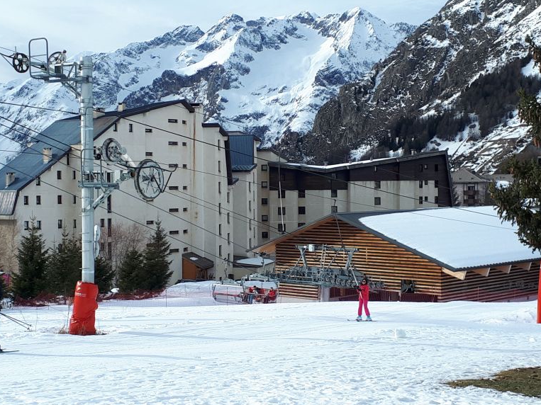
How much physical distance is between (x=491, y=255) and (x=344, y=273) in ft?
21.4

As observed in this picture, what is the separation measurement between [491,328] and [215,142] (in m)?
52.0

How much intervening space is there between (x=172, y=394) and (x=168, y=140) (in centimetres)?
5733

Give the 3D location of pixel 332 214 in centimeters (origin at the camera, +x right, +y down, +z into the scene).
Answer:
(296, 59, 3417)

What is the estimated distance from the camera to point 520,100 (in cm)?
1309

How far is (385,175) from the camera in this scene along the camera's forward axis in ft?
260

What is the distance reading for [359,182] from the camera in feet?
261

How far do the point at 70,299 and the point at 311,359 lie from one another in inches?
695

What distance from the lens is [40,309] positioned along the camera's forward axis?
27032 millimetres

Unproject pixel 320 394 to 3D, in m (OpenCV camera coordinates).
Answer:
(0.66, 2.55, 9.53)

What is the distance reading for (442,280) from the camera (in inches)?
1227

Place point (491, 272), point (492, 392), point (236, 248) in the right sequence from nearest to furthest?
point (492, 392) < point (491, 272) < point (236, 248)

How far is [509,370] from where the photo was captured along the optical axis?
1178 cm

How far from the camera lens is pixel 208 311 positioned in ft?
79.6

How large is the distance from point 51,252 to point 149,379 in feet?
177

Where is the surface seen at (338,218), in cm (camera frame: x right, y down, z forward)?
(322, 76, 3413)

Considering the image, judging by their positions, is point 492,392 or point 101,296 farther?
point 101,296

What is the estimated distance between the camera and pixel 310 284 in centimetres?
3212

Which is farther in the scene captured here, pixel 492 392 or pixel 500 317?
pixel 500 317

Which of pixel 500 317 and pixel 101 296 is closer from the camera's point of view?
pixel 500 317

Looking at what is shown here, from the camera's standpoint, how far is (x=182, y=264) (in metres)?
65.1

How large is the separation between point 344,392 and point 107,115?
58432mm

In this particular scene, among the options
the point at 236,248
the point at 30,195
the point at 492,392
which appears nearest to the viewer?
the point at 492,392
